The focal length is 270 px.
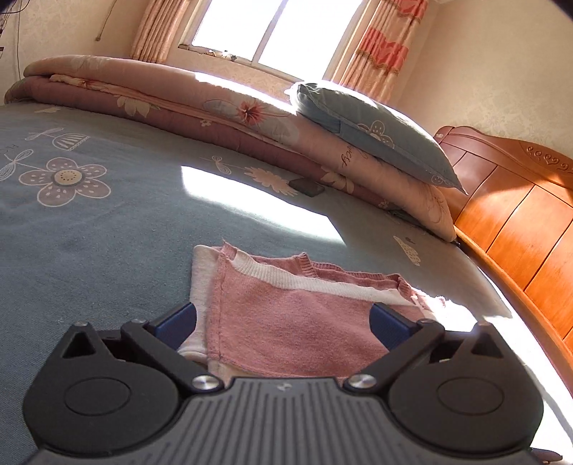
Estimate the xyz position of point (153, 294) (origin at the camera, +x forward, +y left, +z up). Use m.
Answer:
(0.230, 0.124, -0.052)

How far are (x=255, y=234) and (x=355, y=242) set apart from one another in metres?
0.234

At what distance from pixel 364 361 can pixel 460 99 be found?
197.8 cm

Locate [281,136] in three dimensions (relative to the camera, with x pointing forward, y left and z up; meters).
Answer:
(0.775, 0.008, 0.320)

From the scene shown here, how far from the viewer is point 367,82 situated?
77.71 inches

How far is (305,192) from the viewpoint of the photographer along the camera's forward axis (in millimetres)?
700

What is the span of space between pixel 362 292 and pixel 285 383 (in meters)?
0.314

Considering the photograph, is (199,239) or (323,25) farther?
(323,25)

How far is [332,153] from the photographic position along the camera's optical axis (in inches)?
31.74

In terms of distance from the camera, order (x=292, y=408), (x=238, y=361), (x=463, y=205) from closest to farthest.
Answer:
(x=292, y=408) < (x=238, y=361) < (x=463, y=205)

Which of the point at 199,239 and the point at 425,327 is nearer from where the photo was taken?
the point at 425,327

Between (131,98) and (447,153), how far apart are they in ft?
5.362

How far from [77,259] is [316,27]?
2693 millimetres

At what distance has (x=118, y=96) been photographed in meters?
0.659

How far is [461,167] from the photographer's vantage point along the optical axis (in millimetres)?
1199

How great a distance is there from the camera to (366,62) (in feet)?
6.159

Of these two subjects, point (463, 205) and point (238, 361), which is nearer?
point (238, 361)

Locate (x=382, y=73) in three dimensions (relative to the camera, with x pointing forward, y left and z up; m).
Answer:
(1.925, -0.876, 1.489)

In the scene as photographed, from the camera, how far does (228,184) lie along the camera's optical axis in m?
0.532

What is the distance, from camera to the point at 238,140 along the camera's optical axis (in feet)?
2.568

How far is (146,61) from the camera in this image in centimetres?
169.6

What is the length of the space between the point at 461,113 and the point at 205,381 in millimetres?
2014

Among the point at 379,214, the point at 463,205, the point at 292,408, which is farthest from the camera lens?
the point at 463,205
